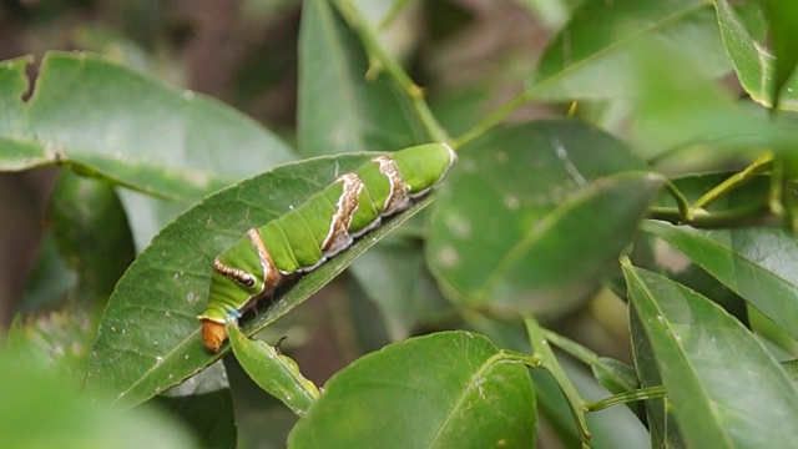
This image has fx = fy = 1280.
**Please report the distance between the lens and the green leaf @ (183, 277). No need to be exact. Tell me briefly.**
Roughly 182 millimetres.

